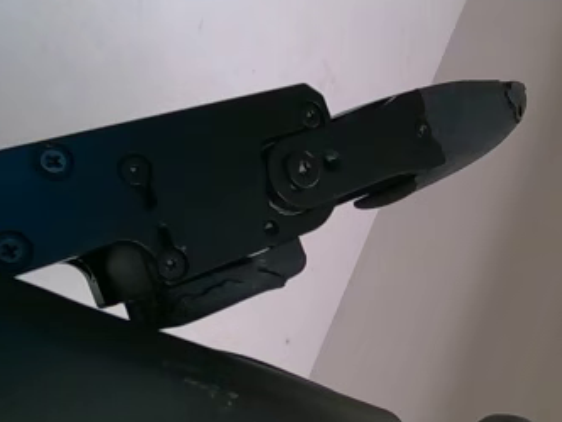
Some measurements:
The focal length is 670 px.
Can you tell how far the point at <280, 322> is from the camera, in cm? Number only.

59.5

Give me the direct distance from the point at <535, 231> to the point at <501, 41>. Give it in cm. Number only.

22.6

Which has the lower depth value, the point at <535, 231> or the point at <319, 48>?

point at <319, 48>

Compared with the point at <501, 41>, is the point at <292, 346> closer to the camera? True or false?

True.

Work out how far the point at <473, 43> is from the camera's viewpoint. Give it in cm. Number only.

75.7

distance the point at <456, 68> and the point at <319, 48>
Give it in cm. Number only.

29.7

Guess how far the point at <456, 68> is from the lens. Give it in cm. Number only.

75.3

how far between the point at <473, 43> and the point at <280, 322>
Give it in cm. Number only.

40.2

